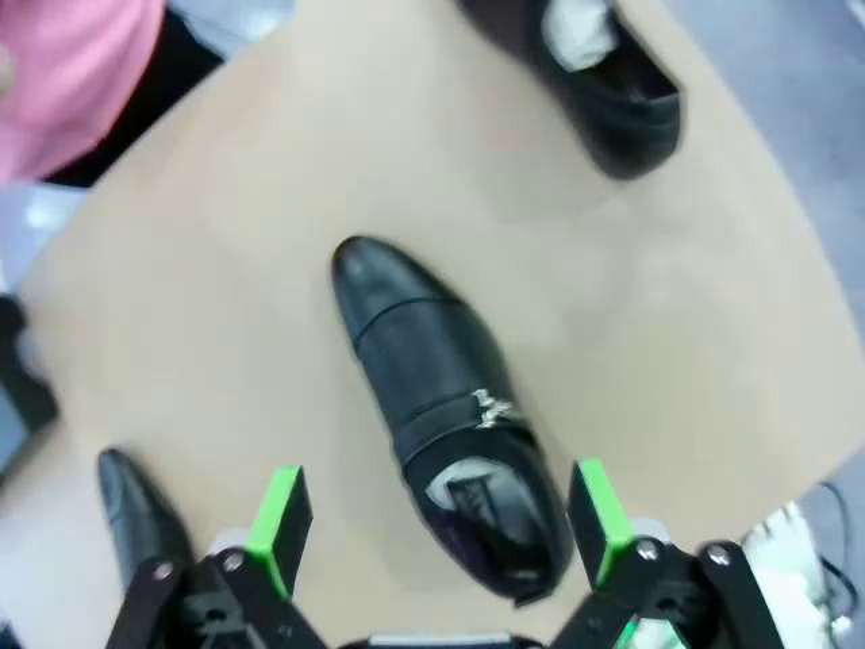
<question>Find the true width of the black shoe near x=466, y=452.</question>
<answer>80 mm</answer>
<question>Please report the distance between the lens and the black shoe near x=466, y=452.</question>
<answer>264 mm</answer>
